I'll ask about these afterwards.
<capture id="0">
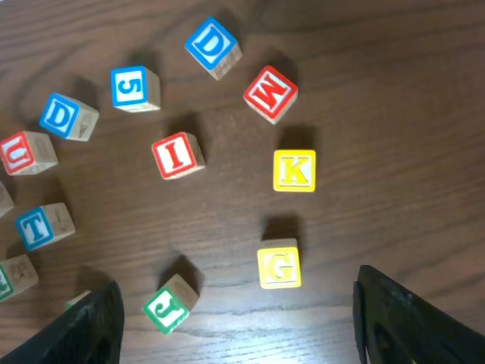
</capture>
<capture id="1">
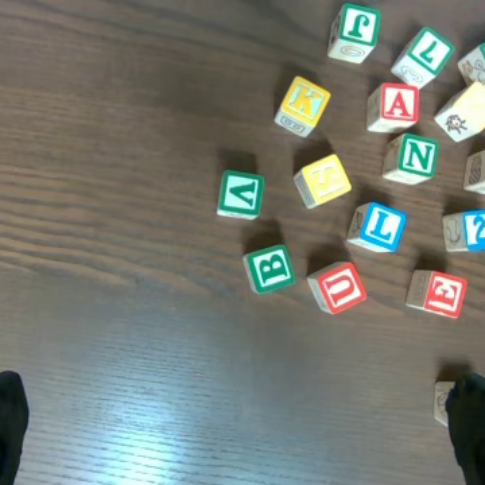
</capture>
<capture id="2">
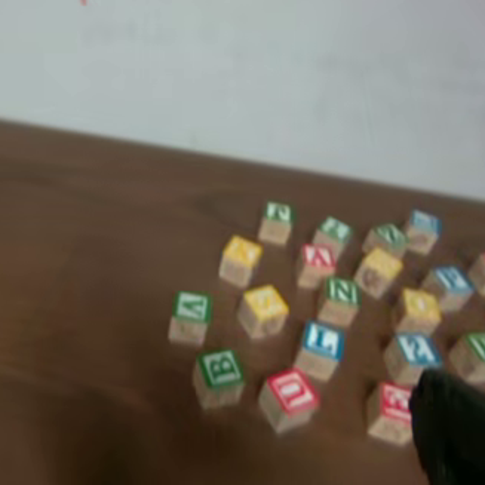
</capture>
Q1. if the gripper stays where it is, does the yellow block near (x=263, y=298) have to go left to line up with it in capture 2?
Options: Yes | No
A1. Yes

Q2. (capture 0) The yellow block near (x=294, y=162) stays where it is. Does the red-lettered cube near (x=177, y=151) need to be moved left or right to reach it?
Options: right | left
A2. right

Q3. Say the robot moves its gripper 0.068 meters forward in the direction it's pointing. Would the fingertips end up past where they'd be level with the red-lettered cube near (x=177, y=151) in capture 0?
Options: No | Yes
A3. No

